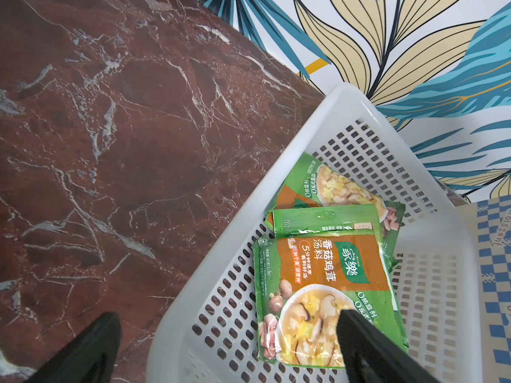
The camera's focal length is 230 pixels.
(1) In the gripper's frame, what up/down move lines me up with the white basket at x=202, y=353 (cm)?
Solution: Move the gripper 12.3 centimetres down.
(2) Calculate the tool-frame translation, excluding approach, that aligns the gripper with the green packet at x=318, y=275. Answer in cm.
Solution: Move the gripper 10.1 centimetres to the right and 10.8 centimetres down.
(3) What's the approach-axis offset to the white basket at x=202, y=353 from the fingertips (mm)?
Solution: 57 millimetres.
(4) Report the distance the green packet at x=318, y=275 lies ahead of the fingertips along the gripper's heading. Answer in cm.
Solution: The green packet at x=318, y=275: 12.7 centimetres.
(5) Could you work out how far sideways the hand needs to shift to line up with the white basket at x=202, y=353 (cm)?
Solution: My estimate is 2.3 centimetres to the left.
